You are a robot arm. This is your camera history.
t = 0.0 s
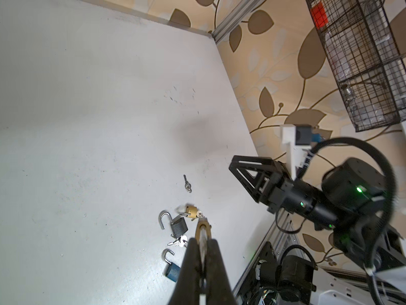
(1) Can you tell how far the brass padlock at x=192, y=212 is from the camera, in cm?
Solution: 39.4 cm
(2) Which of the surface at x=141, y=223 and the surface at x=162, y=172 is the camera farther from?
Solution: the surface at x=162, y=172
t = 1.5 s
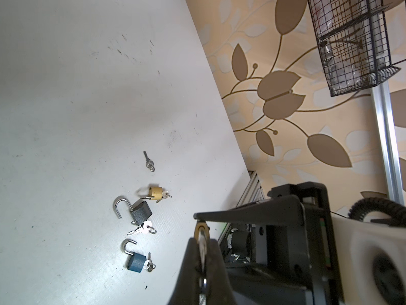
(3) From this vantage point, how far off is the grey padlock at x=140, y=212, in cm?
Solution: 30.8 cm
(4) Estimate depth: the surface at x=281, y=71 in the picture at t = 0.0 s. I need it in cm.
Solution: 61.3 cm
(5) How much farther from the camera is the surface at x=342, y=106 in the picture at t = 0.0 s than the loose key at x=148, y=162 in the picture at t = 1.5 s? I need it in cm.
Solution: 18.0 cm
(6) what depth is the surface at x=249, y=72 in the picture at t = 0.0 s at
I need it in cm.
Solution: 68.6 cm
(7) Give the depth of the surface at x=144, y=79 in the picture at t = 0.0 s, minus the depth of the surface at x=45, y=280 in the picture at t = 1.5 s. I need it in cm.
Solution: 19.5 cm
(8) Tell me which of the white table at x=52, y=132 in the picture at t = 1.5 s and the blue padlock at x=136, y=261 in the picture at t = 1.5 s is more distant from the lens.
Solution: the blue padlock
